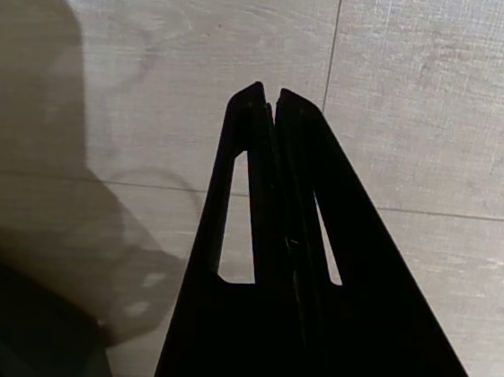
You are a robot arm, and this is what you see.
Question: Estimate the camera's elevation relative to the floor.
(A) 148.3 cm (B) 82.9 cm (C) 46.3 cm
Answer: (C) 46.3 cm

